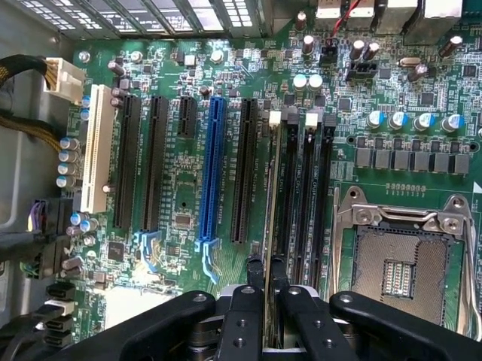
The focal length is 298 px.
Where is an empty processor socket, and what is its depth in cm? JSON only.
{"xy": [407, 264], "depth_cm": 17.0}
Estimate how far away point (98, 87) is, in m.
0.195
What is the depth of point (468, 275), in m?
0.164
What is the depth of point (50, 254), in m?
0.197
